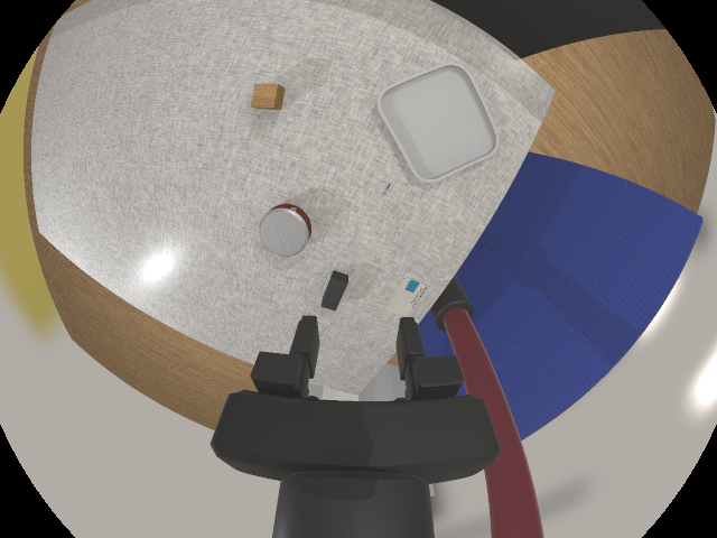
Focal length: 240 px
The image puts the box near x=335, y=290 at a depth of 17 in.
The spot at pixel x=353, y=71 appears at a camera distance of 11 in.
From the lens, the can near x=285, y=230 is about 15 in away.
The block near x=268, y=96 appears at a camera distance of 10 in.
The Euclidean distance from the block near x=268, y=96 to the can near x=285, y=230 measures 8 in.
